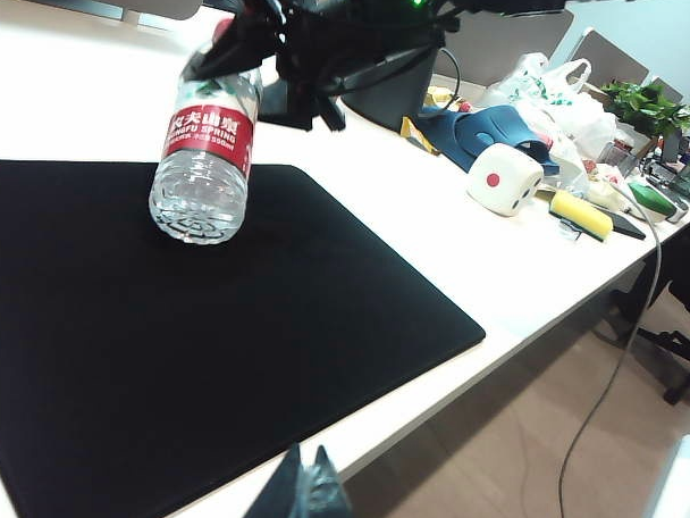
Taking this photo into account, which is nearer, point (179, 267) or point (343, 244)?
point (179, 267)

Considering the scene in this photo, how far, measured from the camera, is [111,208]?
14.62 inches

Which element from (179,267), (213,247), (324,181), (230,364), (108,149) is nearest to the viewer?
(230,364)

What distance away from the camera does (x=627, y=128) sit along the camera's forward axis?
1464mm

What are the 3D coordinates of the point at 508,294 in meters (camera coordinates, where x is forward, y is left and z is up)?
(0.544, -0.174, -0.038)

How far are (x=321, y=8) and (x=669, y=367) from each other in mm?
2606

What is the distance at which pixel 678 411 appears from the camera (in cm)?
207.1

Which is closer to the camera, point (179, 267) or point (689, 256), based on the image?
point (179, 267)

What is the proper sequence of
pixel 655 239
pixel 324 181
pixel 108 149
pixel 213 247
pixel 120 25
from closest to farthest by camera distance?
pixel 213 247, pixel 108 149, pixel 324 181, pixel 120 25, pixel 655 239

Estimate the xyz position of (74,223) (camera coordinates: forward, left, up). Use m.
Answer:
(0.340, 0.176, 0.023)

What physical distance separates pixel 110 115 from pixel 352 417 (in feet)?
1.220

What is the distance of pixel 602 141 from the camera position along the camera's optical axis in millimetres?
1334

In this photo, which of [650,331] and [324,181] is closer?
[324,181]

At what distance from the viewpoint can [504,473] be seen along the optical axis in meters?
1.396

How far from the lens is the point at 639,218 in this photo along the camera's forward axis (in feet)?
3.654

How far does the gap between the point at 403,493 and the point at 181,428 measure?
1.088 metres

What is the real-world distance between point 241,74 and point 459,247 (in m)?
0.316

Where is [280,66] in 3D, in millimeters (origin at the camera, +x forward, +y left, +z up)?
(396, 49, 147)

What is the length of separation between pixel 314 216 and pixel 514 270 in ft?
0.850

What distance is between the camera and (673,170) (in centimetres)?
162.4

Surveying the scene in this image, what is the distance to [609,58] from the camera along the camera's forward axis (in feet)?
6.044

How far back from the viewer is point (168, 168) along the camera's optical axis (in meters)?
0.348

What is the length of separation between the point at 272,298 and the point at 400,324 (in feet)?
0.347
